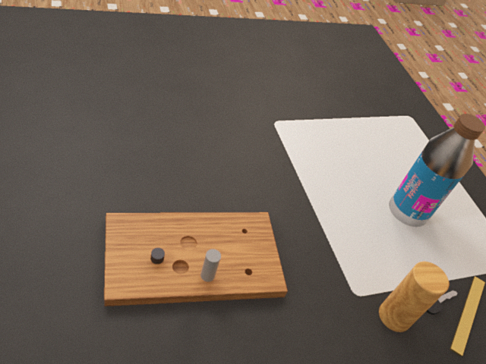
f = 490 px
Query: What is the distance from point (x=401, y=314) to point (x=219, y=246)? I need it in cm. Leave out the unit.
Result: 21
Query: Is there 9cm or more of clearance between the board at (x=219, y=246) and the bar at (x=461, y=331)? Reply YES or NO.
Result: YES
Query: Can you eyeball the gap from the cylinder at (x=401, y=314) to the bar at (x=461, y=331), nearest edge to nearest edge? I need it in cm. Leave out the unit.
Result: 5
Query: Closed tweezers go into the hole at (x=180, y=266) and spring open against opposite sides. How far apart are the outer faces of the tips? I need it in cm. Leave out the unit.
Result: 2
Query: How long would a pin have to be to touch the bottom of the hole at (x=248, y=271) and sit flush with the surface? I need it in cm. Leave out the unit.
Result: 1
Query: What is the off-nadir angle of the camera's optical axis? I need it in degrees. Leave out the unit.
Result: 44
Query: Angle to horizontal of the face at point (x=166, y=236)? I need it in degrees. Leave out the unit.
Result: 0
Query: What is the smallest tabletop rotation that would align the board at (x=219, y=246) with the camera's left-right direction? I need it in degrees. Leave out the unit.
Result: 10
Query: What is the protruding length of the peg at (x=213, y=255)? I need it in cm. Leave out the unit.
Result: 4
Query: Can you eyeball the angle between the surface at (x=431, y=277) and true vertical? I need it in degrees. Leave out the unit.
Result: 90
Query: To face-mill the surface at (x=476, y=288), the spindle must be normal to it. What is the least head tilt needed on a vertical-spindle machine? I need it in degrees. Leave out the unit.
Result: 1
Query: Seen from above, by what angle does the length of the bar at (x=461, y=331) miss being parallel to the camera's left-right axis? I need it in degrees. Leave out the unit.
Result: 57
